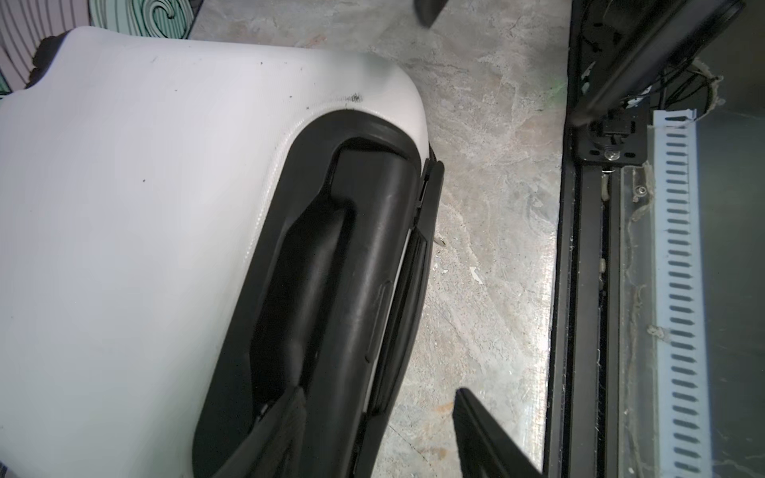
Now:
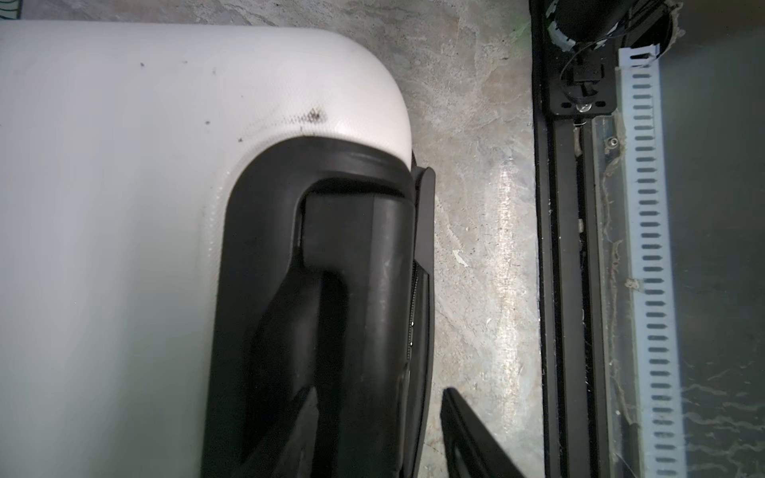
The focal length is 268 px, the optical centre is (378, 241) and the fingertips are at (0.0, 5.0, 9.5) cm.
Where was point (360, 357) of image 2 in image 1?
[355, 259]
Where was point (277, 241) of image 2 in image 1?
[319, 168]
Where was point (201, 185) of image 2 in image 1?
[277, 132]
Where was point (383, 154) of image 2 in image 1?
[398, 129]
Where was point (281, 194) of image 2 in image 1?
[325, 142]
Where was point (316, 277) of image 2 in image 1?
[340, 217]
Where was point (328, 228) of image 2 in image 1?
[351, 171]
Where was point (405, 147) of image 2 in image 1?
[417, 131]
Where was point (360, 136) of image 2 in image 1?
[384, 115]
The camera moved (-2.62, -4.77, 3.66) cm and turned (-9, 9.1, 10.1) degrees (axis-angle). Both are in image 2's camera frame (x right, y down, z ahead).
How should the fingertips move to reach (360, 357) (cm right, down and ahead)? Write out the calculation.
In image 1: (355, 259)
Lens distortion: small
Without the rotation = (355, 259) rotated by (9, -9.1, -10.1) degrees = (311, 225)
Parallax in y = 225 − 357 = -132 px
Pixels from centre = 225 − 241 = -16 px
Depth = (focal length × move down − pixels from centre × move ahead) ÷ parallax = (268 × (-4.77) − (-16) × 3.66) ÷ (-132) = (-1278.36 − (-58.56)) ÷ (-132) = -1219.8 ÷ (-132) = 9.2 cm
Right of the camera ≈ -0.6 cm
Down from the camera ≈ 3.8 cm
Offset = (right, down, depth) − fingertips = (-0.6, 3.8, 9.2) − (0.0, 5.0, 9.5) = (-0.6, -1.2, -0.3) cm
Between the fingers? maybe
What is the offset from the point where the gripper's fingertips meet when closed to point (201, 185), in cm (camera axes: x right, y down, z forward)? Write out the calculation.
In image 1: (277, 132)
Lens distortion: small, but non-square pixels can throw off triangulation
Depth ≈ 10.3 cm
Right of the camera ≈ -6.8 cm
Down from the camera ≈ -2.0 cm
Offset = (right, down, depth) − fingertips = (-6.8, -2.0, 10.3) − (0.0, 5.0, 9.5) = (-6.8, -7.0, 0.8) cm
Between the fingers? no
